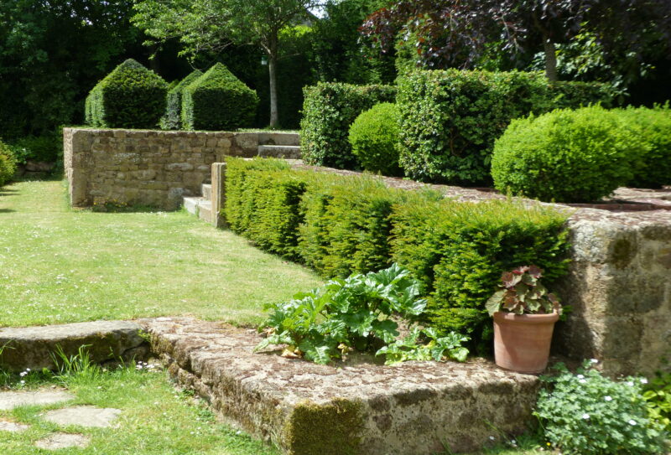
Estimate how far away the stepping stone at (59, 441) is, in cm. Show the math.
Edges: (35, 443), (89, 439)
Physical size ≈ 26.0 cm
Size in pixels = √((89 − 35)² + (443 − 439)²) = 54 px
Focal length ≈ 640 px
Depth = focal length × physical size ÷ size in pixels = 640 × 26.0 ÷ 54 = 308.1 cm
